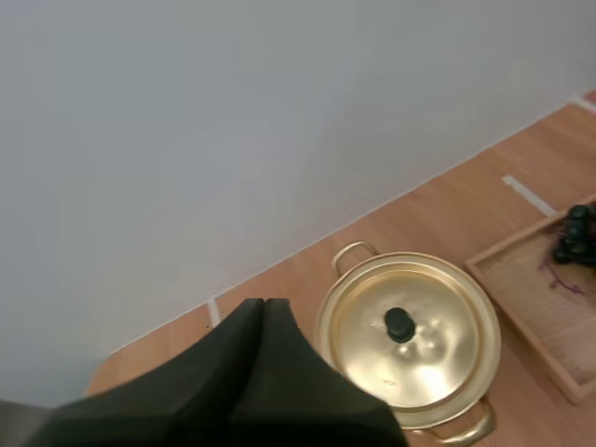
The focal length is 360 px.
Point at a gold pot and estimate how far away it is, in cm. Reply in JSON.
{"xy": [410, 335], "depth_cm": 33.4}
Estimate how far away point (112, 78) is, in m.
0.297
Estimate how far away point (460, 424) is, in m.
0.297
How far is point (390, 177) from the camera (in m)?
0.502
